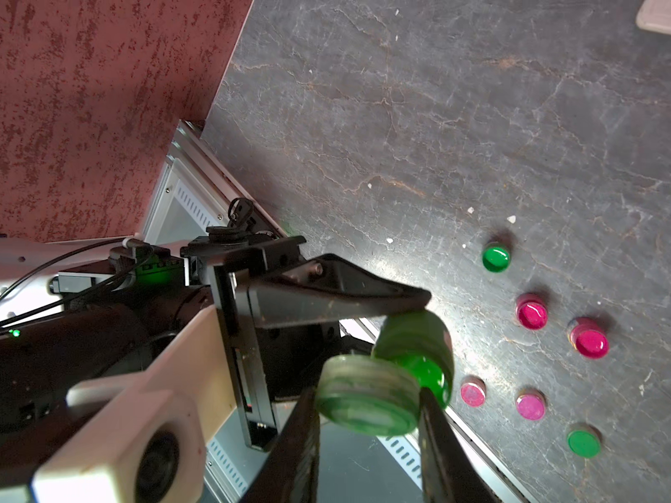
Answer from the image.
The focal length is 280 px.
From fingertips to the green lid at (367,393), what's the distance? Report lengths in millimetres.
I'd put it at 19 mm.

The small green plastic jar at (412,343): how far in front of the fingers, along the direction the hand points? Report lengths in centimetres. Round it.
Still 2 cm.

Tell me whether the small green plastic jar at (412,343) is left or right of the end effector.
That's right.

